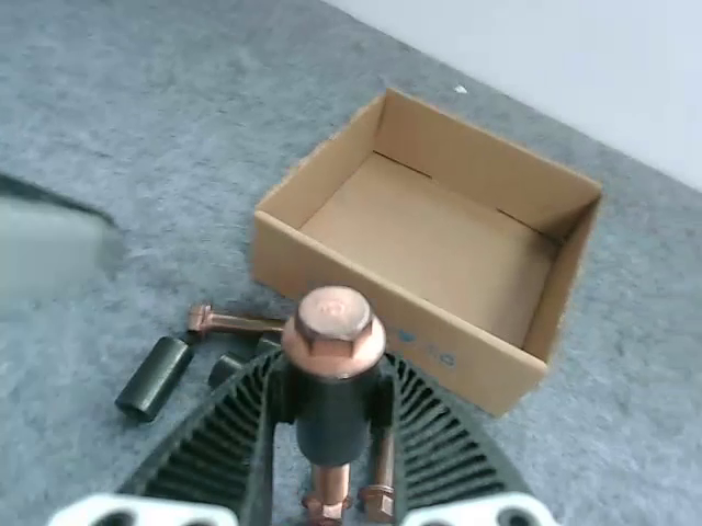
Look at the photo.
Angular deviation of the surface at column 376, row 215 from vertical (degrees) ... 89
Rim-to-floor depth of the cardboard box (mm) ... 51
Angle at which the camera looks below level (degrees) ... 49
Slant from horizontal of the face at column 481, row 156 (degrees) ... 90
